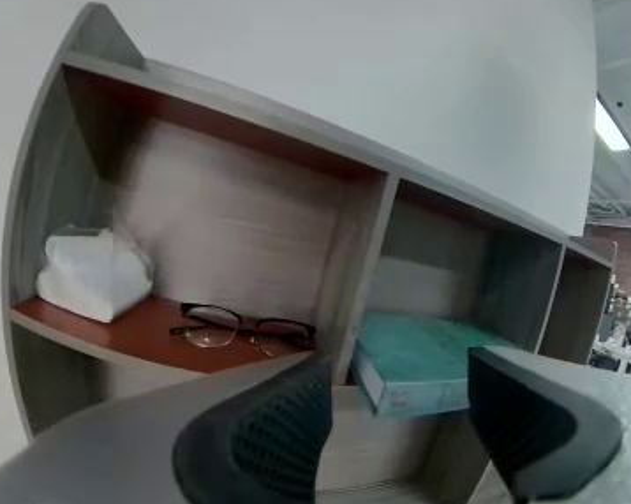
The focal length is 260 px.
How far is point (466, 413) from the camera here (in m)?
0.40

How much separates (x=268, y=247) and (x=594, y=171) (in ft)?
14.22

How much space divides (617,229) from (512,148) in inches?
233.33

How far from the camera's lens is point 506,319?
0.36 m

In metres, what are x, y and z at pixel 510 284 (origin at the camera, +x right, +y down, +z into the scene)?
(0.319, 0.064, 0.365)

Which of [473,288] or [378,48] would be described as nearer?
[378,48]

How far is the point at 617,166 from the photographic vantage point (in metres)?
1.81

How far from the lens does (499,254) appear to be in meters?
0.40

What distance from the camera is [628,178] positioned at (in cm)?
187.7

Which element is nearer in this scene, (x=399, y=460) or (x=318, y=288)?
(x=318, y=288)

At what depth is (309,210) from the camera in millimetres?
340

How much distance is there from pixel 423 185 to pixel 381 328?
18.4 cm

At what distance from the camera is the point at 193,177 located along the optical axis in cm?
30.9

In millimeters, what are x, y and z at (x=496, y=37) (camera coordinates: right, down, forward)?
(317, -415, 329)

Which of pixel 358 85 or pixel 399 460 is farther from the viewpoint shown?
pixel 399 460

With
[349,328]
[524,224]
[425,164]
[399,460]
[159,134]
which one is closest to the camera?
[349,328]

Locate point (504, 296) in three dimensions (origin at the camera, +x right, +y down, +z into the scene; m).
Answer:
(0.313, 0.086, 0.372)

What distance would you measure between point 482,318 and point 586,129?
1.990 feet

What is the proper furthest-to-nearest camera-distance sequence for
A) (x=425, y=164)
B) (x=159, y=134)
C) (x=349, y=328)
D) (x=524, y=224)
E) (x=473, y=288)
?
(x=473, y=288)
(x=425, y=164)
(x=159, y=134)
(x=524, y=224)
(x=349, y=328)

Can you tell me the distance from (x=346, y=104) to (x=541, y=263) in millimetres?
378

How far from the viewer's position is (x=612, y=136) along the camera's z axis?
42.97 inches

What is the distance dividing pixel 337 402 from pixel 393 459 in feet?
0.69

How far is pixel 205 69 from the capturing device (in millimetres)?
284
